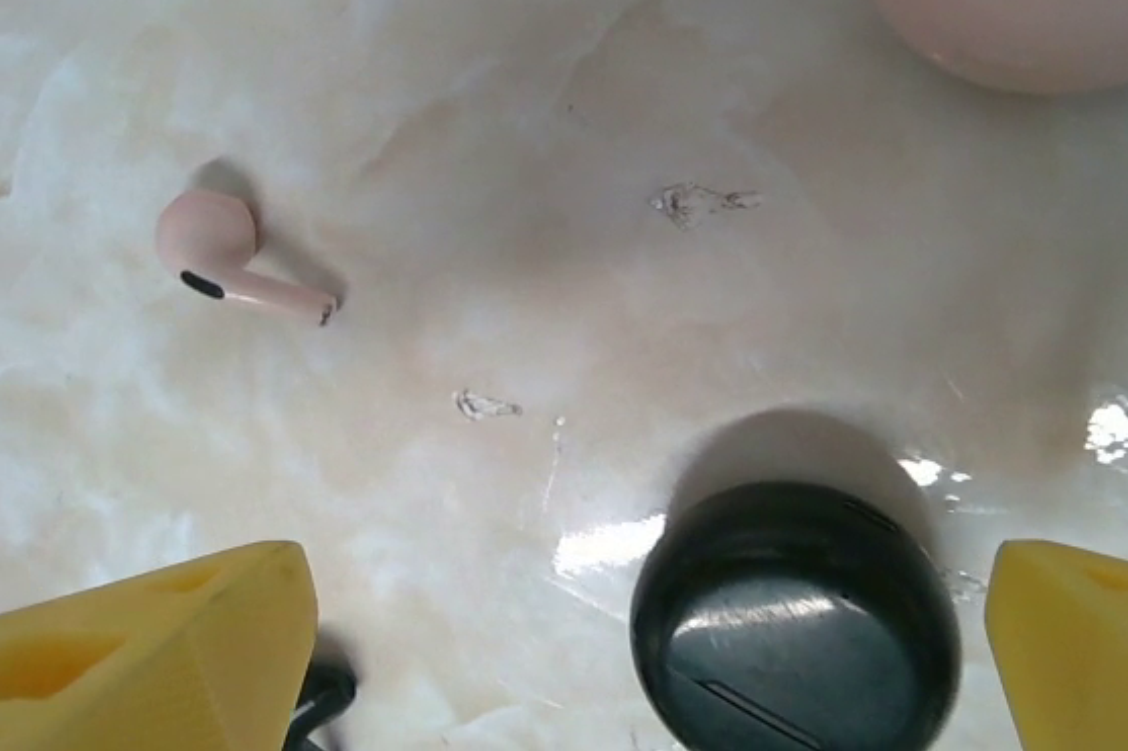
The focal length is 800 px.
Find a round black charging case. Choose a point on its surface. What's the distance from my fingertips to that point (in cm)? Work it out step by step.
Where the fingertips would meet: at (651, 580), depth ≈ 9.3 cm
Round black charging case: at (796, 624), depth ≈ 11.3 cm
Ahead = object depth − fingertip depth = 11.3 − 9.3 = 2.0 cm
Right of the fingertips ≈ 2.1 cm
Down from the fingertips ≈ 1.4 cm
Total distance = √(ahead² + right² + down²) = √(2.0² + 2.1² + 1.4²) = 3.2 cm
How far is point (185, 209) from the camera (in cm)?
13.6
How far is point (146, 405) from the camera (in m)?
0.158
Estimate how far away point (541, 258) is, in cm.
12.9
